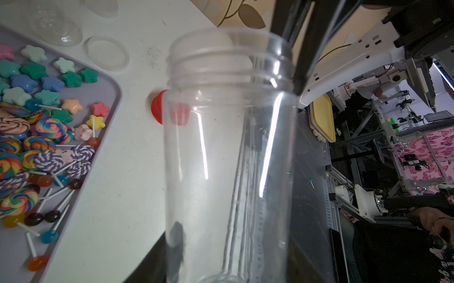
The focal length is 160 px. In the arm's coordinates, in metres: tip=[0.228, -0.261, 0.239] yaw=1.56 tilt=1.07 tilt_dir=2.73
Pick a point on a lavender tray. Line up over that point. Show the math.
Lavender tray: at (109, 93)
Where the gripper would land: (146, 228)
Offset right in the picture ≈ -0.108 m
Offset up in the picture ≈ 0.201 m
Picture right, in the arm's axes = (cos(yaw), sin(yaw)) = (cos(1.56), sin(1.56)) = (0.011, 1.000)
Picture up, in the arm's axes = (-sin(yaw), cos(yaw)) = (-1.000, 0.011)
Move = offset right × picture right + offset up × picture up = -0.108 × (0.011, 1.000) + 0.201 × (-1.000, 0.011) = (-0.202, -0.106) m
Target = tip + move = (0.228, -0.261) + (-0.202, -0.106) = (0.026, -0.367) m
Length of the move = √((-0.202)² + (-0.106)²) = 0.228 m
Lined up to begin with (within 0.02 m)? 0.228 ≥ 0.02, so no
